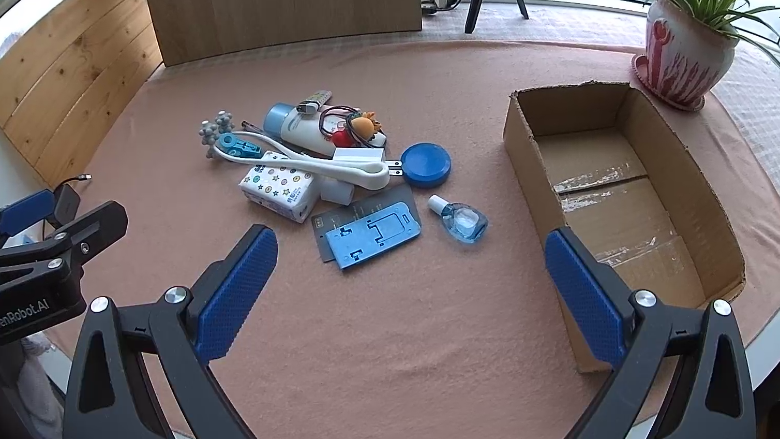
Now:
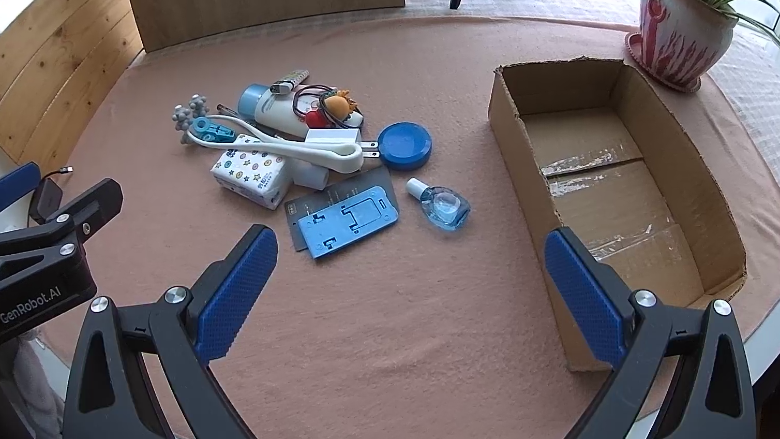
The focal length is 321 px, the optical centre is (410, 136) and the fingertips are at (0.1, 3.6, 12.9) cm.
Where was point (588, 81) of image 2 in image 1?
[596, 103]
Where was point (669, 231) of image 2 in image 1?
[671, 243]
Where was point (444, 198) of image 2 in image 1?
[463, 213]
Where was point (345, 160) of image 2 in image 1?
[372, 178]
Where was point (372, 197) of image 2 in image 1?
[396, 212]
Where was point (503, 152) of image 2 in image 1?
[517, 171]
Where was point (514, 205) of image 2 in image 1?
[527, 220]
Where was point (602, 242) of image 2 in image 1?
[608, 254]
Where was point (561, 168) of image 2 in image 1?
[571, 186]
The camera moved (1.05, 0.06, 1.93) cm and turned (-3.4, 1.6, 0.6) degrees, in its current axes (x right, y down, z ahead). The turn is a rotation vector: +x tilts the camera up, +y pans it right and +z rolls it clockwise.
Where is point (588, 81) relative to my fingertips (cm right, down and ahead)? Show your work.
Same point in image 1: (596, 103)
Lens distortion: too large to triangulate
Estimated depth: about 28.7 cm
Right of the camera: about 18.1 cm
Down from the camera: about -5.6 cm
Offset = (right, down, depth) - fingertips = (18.1, -5.6, 28.7) - (0.1, 3.6, 12.9) = (18.0, -9.2, 15.8) cm
Between the fingers? no
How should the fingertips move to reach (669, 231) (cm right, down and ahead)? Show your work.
Same point in image 1: (671, 243)
Lens distortion: too large to triangulate
Estimated depth: about 20.7 cm
Right of the camera: about 23.0 cm
Down from the camera: about 8.5 cm
Offset = (right, down, depth) - fingertips = (23.0, 8.5, 20.7) - (0.1, 3.6, 12.9) = (22.9, 4.9, 7.8) cm
Between the fingers? no
